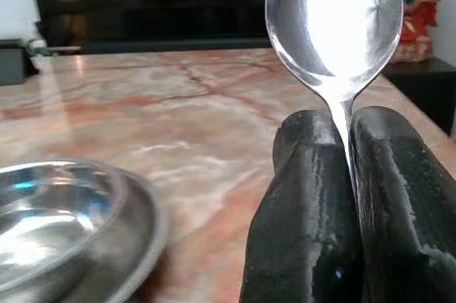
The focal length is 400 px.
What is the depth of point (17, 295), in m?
0.201
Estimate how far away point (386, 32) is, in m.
0.115
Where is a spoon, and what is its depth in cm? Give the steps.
Position in the image: (333, 0)
Edges: (265, 7), (391, 57)
Size in pixels = √((391 − 265)² + (57 − 7)²) = 136 px
Actual size ≈ 4.1 cm
Distance from the camera = focal length × actual size / size in pixels = 400 × 4.1 / 136 = 12.1 cm
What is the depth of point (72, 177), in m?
0.304
